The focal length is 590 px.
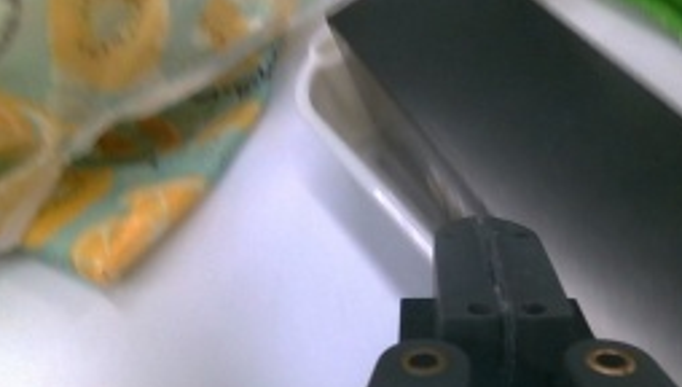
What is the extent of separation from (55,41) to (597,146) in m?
0.17

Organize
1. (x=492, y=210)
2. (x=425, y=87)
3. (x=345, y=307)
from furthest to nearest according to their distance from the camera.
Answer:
1. (x=345, y=307)
2. (x=425, y=87)
3. (x=492, y=210)

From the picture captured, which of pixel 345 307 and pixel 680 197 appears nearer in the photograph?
pixel 680 197

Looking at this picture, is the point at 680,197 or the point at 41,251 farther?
the point at 41,251

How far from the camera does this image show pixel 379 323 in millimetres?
176

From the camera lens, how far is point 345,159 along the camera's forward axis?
0.17 m

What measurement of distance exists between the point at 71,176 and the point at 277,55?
0.10 metres

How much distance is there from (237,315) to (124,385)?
0.137 ft

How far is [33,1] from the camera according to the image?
19.6 cm

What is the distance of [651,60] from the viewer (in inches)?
7.69

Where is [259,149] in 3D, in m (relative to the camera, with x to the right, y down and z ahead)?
(-0.031, -0.017, 0.238)

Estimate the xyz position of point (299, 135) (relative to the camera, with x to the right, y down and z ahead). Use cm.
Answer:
(-1.5, -2.2, 23.6)

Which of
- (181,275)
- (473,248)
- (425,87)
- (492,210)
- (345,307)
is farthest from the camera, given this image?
(181,275)

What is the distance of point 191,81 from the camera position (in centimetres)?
23.2

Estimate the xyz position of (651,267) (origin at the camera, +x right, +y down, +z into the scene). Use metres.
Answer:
(0.053, 0.013, 0.093)

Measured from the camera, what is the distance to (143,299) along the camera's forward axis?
0.21 metres

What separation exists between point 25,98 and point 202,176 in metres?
0.06

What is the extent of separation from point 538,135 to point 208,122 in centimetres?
15.5

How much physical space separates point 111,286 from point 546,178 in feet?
0.55

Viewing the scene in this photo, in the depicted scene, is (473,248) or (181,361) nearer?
(473,248)

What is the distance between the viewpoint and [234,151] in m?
0.24

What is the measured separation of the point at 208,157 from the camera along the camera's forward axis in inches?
9.31

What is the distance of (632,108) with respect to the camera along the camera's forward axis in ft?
0.40
